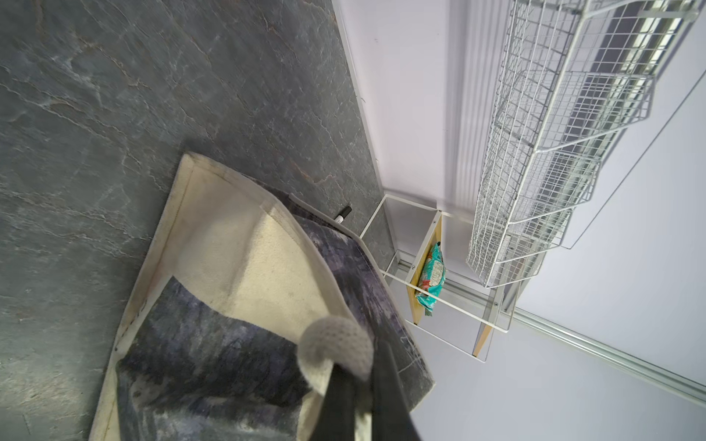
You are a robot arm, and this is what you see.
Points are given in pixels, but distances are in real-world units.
Input: Checking: how far is point x=138, y=273 from point x=497, y=342? Round it.
Output: 96 centimeters.
Input: What's the depth of point x=226, y=74 in this frame? Round it.
Output: 28 centimeters.
Input: From this vantage point, how far off is point x=396, y=70? Round it.
Output: 44 centimeters.
Input: Give me the range from the camera to point x=185, y=102. Round it.
Output: 25 centimeters.
Input: Is point x=138, y=273 set back farther from the camera than point x=553, y=272? Reply YES or NO.
Output: NO.
Input: What's the z-distance of point x=524, y=238 from the camera? Round it.
Output: 55 centimeters.
Input: What's the 3D distance point x=396, y=70 to point x=553, y=272? Round it.
Output: 59 centimeters.
Input: camera to point x=497, y=342 distance pls
Round it.
Output: 83 centimeters.
